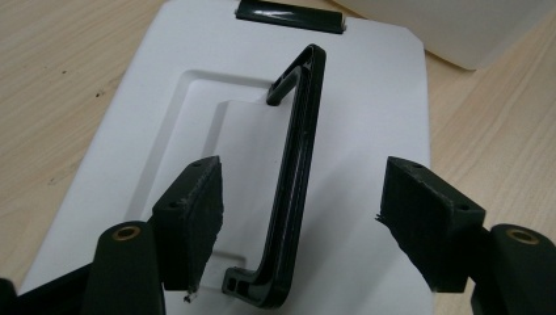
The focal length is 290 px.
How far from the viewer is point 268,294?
0.289ft

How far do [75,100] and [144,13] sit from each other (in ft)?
0.283

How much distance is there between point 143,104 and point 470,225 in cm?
16.1

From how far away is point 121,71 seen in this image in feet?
0.654

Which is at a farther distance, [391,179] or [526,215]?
[526,215]

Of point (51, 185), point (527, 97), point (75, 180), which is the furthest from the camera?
point (527, 97)

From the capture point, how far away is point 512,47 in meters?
0.211

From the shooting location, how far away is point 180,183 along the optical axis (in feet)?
0.265

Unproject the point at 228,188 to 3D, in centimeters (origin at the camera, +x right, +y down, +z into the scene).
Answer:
(-2.5, 1.5, 14.3)

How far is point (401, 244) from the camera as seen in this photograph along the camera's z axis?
87mm

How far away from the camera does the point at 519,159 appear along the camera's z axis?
177 millimetres

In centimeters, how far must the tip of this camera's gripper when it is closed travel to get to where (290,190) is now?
1.9

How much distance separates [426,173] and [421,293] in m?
0.077

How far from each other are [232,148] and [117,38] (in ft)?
0.463

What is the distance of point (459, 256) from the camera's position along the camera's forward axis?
2.75 inches

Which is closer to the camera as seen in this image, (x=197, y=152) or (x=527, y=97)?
(x=197, y=152)

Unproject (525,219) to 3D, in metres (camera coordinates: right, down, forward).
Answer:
(0.143, 0.036, 0.163)

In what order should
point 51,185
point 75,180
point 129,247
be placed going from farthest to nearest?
point 51,185
point 75,180
point 129,247

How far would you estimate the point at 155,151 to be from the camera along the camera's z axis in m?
0.153

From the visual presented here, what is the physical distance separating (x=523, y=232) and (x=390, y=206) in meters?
0.035

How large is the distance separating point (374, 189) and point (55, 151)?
0.192 meters

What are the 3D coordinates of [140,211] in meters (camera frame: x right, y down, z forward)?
(-0.070, 0.027, 0.144)

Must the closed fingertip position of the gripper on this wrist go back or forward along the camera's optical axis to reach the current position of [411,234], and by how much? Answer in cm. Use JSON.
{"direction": "back", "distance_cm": 3.1}

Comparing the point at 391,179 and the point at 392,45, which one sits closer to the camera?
the point at 391,179

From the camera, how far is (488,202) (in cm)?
16.7

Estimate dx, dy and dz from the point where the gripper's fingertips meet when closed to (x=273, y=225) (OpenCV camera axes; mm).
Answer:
(-11, 15, -17)

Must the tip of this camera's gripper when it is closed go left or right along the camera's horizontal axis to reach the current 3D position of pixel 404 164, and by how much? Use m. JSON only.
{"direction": "right", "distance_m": 0.031}
